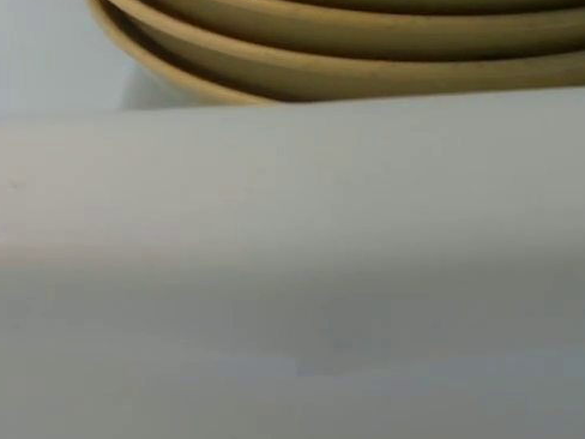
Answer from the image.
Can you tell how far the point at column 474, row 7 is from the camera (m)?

0.221

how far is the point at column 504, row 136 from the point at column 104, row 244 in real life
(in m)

0.048

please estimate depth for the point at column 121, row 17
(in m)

0.274

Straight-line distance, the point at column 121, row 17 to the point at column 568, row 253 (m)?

0.180

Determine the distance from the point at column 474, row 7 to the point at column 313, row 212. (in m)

0.111

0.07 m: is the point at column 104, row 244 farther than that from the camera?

Yes

